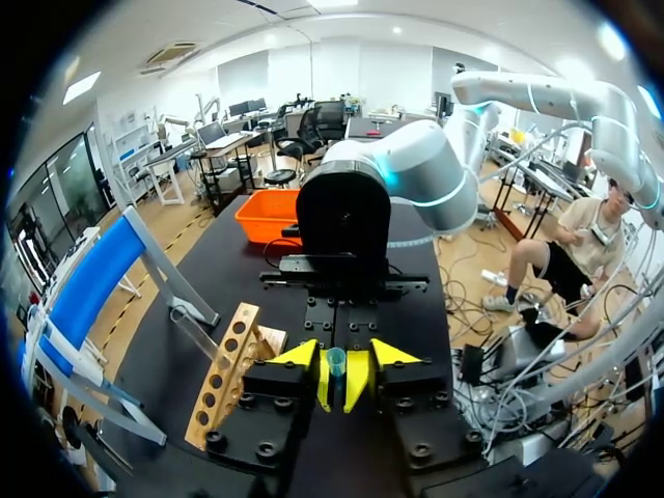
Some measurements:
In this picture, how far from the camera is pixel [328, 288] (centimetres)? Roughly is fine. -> 17 centimetres
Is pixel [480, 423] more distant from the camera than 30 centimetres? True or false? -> true
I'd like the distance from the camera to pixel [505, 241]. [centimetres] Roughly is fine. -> 180 centimetres
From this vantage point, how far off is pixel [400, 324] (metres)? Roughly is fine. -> 0.39 metres
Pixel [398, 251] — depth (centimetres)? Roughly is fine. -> 54 centimetres
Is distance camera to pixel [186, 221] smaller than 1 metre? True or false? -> false
